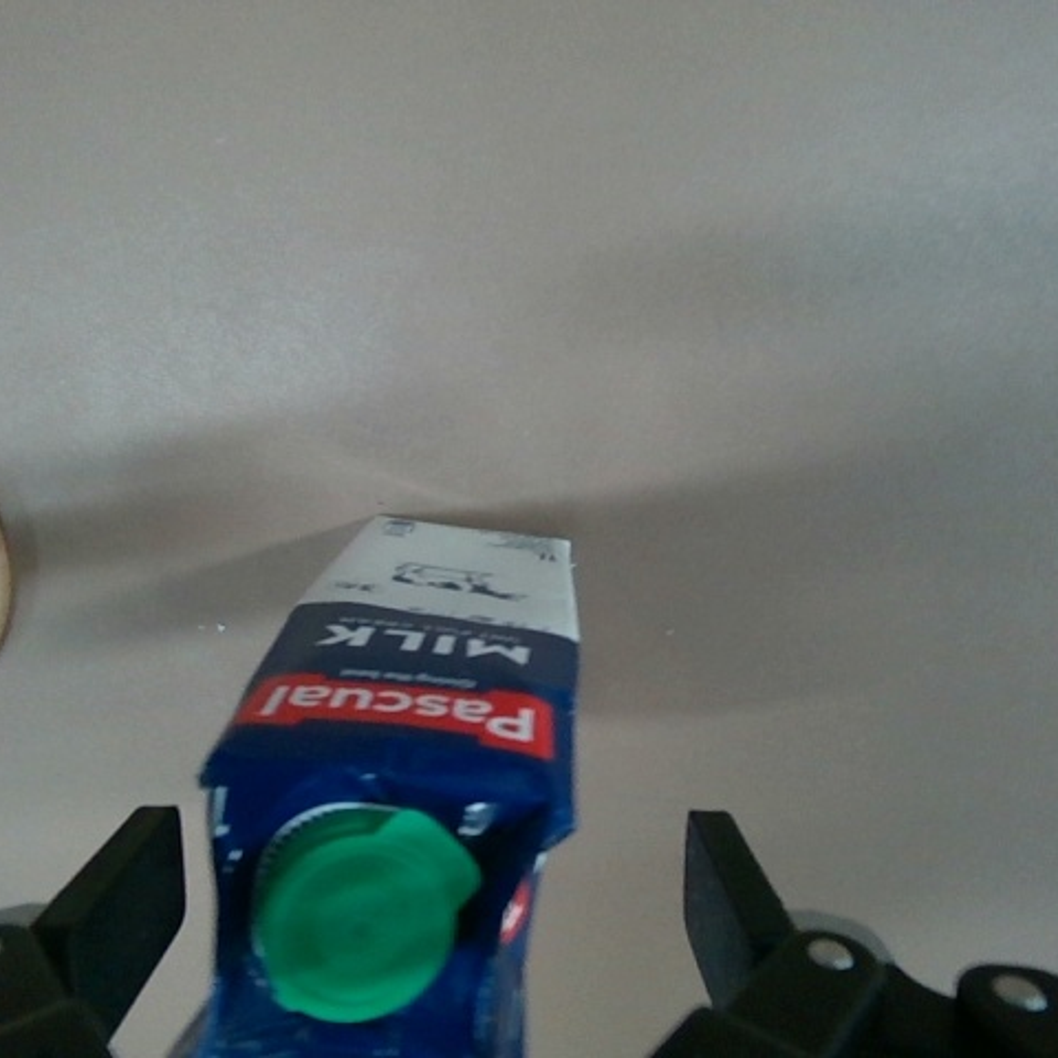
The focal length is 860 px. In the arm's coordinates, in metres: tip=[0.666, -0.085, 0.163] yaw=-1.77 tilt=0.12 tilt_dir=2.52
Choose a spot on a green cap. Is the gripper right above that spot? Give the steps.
Green cap: pixel (362, 915)
Spot straight below the gripper: (433, 861)
Error right in the picture ≈ -0.007 m
Error up in the picture ≈ 0.011 m (as if seen from straight overhead; perspective puts the point's pixel below the landing spot)
Picture right, in the arm's axes = (cos(yaw), sin(yaw)) = (cos(-1.77), sin(-1.77)) = (-0.198, -0.980)
Picture up, in the arm's axes = (-sin(yaw), cos(yaw)) = (0.980, -0.198)
Move = error right × picture right + error up × picture up = -0.007 × (-0.198, -0.980) + 0.011 × (0.980, -0.198) = (0.012, 0.005) m
Target = tip + move = (0.666, -0.085) + (0.012, 0.005) = (0.678, -0.080) m
Distance to move = √(0.012² + 0.005²) = 0.013 m
Lined up (within 0.02 m)? 0.013 < 0.02, so yes
